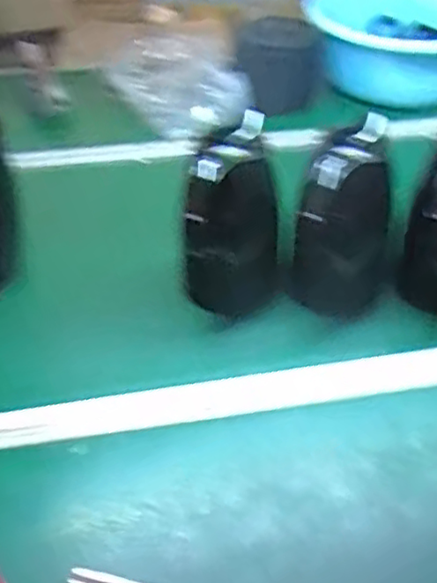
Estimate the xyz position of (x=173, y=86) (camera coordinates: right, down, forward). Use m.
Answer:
(-0.080, -0.369, 1.265)

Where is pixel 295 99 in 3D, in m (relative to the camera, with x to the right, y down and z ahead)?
(0.137, -0.337, 1.213)

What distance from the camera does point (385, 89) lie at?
1221mm

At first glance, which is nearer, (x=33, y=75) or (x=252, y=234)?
(x=252, y=234)

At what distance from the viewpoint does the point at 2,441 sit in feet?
2.264

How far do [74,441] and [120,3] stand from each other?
1.686 m

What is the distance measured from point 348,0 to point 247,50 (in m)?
0.303

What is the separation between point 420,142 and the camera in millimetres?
1119

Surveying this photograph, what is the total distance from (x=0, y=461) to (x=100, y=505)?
0.120 m

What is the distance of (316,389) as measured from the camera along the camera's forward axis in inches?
28.50

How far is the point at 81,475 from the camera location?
66.1 centimetres

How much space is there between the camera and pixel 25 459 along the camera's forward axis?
67.6 cm

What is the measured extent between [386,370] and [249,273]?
0.753ft

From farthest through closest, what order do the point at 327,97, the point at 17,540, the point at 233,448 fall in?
the point at 327,97, the point at 233,448, the point at 17,540

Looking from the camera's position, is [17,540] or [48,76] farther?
[48,76]

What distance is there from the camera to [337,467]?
0.642m

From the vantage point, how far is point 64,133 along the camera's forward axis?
1230 millimetres

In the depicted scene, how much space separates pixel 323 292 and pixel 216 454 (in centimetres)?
30.1

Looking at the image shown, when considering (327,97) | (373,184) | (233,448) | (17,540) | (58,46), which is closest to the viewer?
(17,540)

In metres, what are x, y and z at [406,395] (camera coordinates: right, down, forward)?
(0.203, 0.112, 0.711)

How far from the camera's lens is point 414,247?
0.783 metres

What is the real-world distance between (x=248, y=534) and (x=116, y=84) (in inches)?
38.31

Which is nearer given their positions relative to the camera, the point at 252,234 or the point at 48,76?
the point at 252,234
